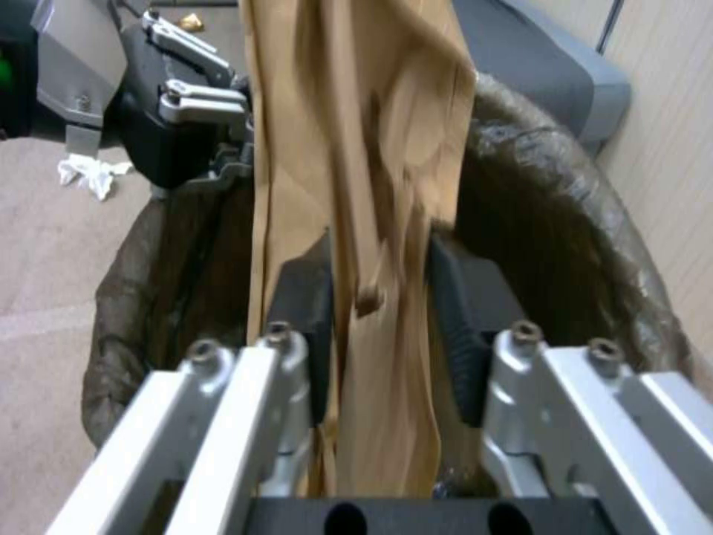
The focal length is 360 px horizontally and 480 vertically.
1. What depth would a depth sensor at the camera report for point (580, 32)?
93.3 cm
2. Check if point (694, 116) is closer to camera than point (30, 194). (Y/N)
Y
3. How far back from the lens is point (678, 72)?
73.5 cm
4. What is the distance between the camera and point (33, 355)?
64.2 cm
